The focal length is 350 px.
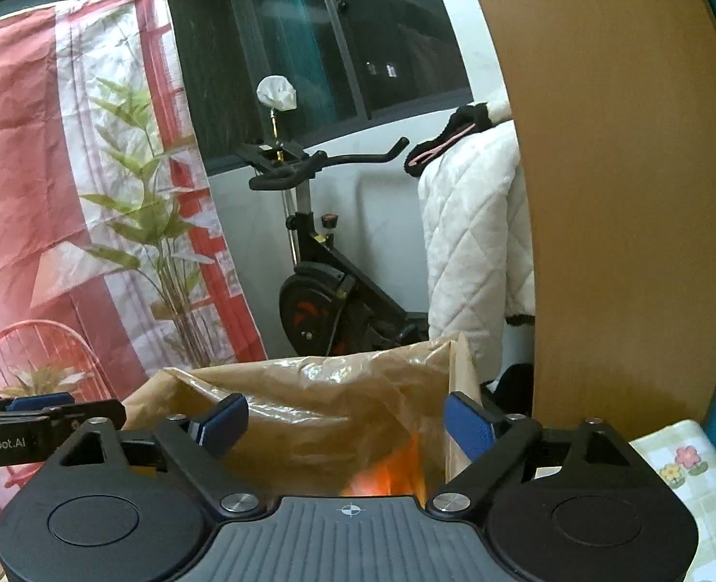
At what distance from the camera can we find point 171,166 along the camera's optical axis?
3.105 feet

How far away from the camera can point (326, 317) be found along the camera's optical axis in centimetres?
121.8

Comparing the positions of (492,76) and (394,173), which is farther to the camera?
(394,173)

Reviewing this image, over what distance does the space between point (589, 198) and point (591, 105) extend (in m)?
0.120

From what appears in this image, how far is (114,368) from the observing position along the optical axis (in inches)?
33.16

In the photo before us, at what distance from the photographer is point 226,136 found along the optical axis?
1.583 metres

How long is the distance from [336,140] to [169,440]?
149.0 centimetres

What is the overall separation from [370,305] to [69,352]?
38.10 inches

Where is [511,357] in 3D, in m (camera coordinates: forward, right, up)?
(0.812, 0.374, -0.158)

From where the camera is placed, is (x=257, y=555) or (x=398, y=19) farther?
(x=398, y=19)

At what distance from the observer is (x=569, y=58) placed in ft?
0.979

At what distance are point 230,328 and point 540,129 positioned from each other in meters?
1.050

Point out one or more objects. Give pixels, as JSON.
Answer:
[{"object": "checked cloth", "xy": [690, 496]}, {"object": "orange snack packet", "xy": [386, 477]}, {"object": "bag", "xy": [315, 400]}]

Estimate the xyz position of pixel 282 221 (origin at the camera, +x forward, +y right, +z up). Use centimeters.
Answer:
(148.0, -31.7, 29.5)

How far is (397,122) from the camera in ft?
3.979

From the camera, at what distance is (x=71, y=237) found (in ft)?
2.413

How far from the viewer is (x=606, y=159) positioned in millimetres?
336

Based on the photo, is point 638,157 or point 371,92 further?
point 371,92
